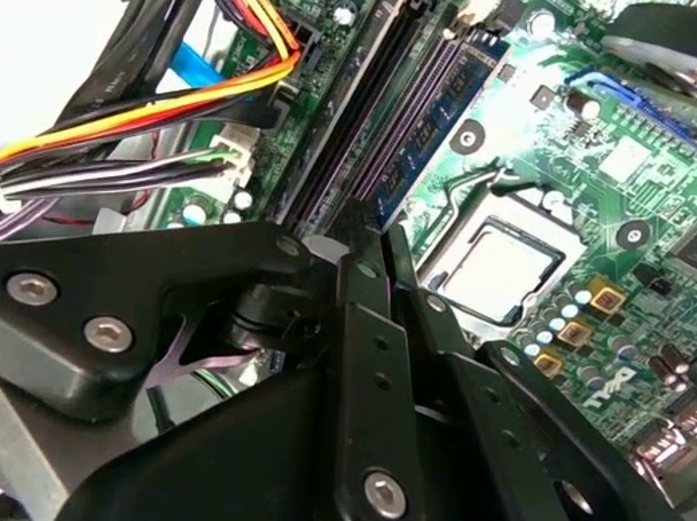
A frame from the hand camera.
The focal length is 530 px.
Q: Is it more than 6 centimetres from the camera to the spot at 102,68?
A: Yes
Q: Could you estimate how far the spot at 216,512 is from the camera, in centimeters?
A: 6.1 centimetres
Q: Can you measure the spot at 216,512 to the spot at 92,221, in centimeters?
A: 17.5 centimetres
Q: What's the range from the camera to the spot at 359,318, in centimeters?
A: 10.2 centimetres
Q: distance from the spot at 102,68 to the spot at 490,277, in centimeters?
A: 14.6 centimetres
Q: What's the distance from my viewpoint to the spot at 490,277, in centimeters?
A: 20.1 centimetres
